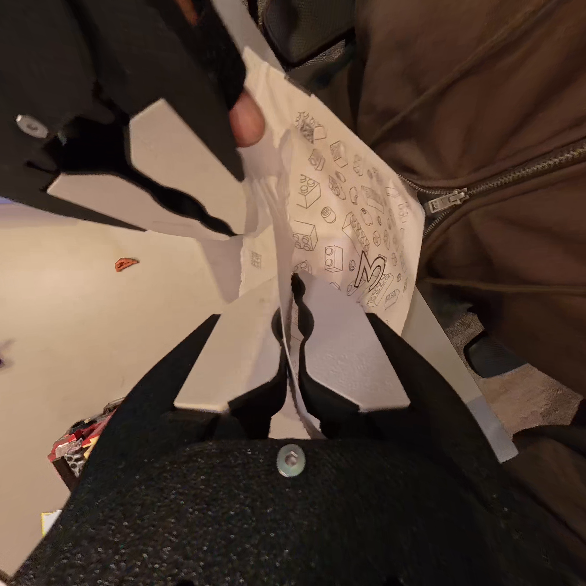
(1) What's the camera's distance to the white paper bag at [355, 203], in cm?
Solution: 16.9 cm
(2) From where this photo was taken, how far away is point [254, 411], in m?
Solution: 0.069 m
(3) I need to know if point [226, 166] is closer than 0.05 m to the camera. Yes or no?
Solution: No
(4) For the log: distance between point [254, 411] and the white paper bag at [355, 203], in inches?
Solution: 5.8 in
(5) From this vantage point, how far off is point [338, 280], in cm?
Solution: 16.9 cm
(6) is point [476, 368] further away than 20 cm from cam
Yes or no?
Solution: Yes
